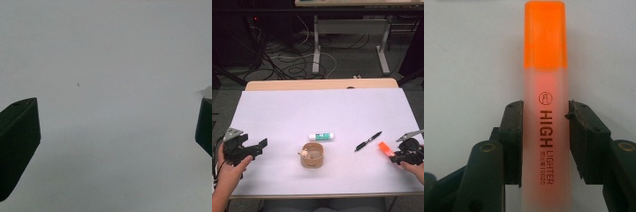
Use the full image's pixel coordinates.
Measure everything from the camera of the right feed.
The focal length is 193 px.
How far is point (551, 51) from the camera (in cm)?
9.1
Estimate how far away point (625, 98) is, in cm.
13.6
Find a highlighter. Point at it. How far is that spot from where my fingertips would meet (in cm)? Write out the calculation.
Where the fingertips would meet: at (543, 116), depth ≈ 11.2 cm
Highlighter: at (545, 66), depth ≈ 9.1 cm
Forward = object depth - fingertip depth = 9.1 - 11.2 = -2.1 cm
Right of the fingertips ≈ -0.1 cm
Down from the fingertips ≈ -2.5 cm
Straight-line distance = √(forward² + right² + down²) = √((-2.1)² + (-0.1)² + (-2.5)²) = 3.3 cm
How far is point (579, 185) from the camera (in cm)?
11.4
